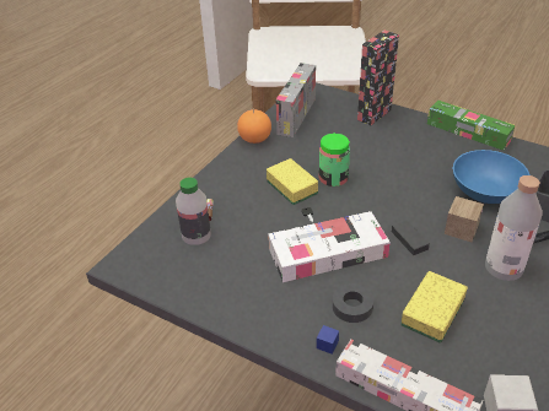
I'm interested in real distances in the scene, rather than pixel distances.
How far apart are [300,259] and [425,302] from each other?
217 millimetres

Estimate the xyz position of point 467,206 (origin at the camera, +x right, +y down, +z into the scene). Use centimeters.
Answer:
(35.0, 0.2, 112.2)

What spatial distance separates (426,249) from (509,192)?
0.799 feet

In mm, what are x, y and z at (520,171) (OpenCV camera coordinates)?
(488, -68, 1221)

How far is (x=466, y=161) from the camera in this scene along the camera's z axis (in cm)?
125.6

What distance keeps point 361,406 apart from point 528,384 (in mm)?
232

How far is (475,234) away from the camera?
1140 mm

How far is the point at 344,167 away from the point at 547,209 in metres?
0.39

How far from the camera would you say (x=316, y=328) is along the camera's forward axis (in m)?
0.99

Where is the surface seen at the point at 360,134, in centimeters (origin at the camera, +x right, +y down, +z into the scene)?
(19.3, -15.9, 139.7)

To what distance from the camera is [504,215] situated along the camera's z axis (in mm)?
983

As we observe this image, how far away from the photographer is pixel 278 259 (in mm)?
1063

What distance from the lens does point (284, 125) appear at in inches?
54.36

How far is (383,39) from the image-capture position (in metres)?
1.33

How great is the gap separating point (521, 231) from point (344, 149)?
1.219 feet

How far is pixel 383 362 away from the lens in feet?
2.94

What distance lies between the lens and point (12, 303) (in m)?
2.02
